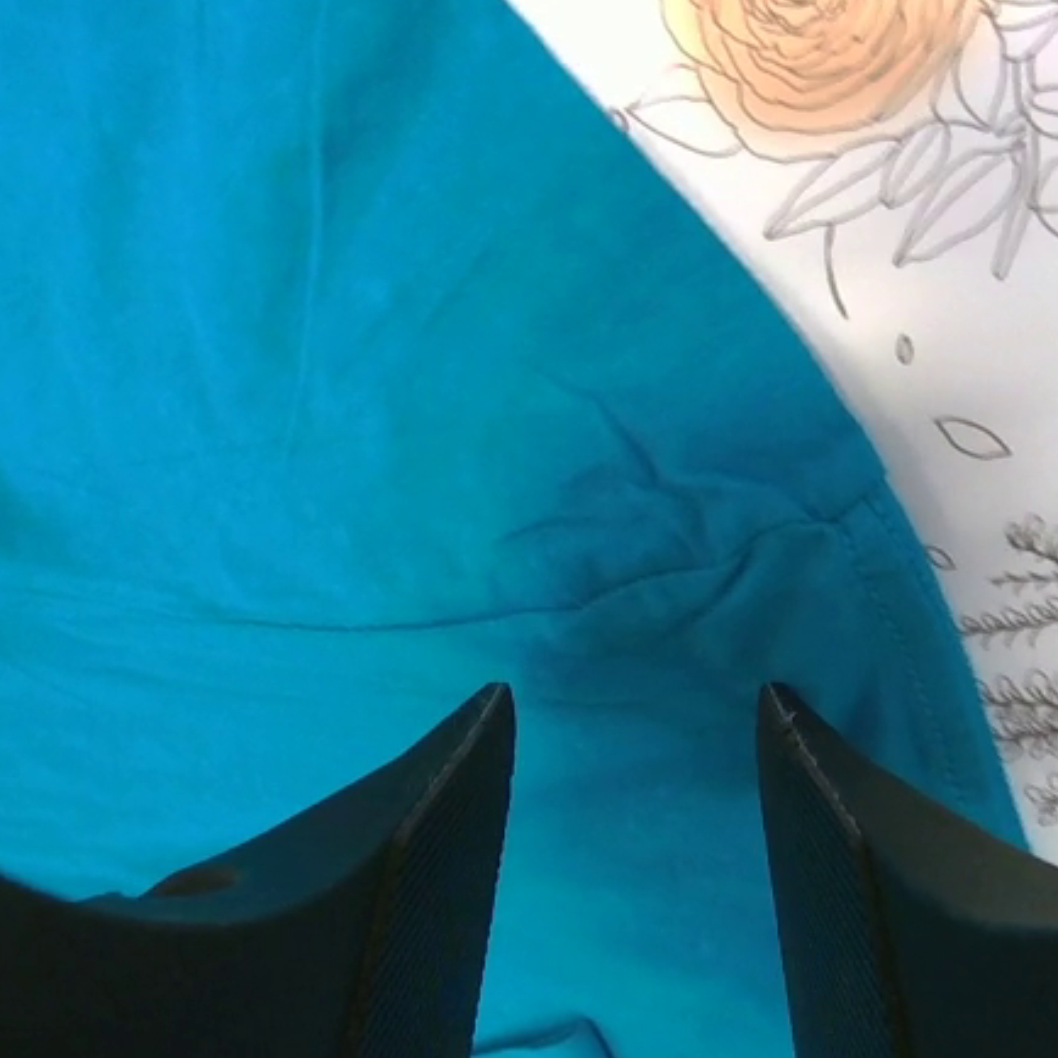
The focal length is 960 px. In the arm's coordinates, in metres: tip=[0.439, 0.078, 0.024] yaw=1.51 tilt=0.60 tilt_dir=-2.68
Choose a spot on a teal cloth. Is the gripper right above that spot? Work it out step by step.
Teal cloth: at (318, 393)
Going straight down, the gripper lands at: (656, 673)
Offset right in the picture: about -0.058 m
Offset up in the picture: about 0.044 m
Picture right, in the arm's axes = (cos(yaw), sin(yaw)) = (cos(1.51), sin(1.51)) = (0.061, 0.998)
Picture up, in the arm's axes = (-sin(yaw), cos(yaw)) = (-0.998, 0.061)
Move = offset right * picture right + offset up * picture up = -0.058 * (0.061, 0.998) + 0.044 * (-0.998, 0.061) = (-0.047, -0.055) m
Goal = tip + move = (0.439, 0.078) + (-0.047, -0.055) = (0.392, 0.023) m
Length of the move = sqrt((-0.047)^2 + (-0.055)^2) = 0.072 m
Lined up (within 0.02 m)? 0.072 >= 0.02, so no
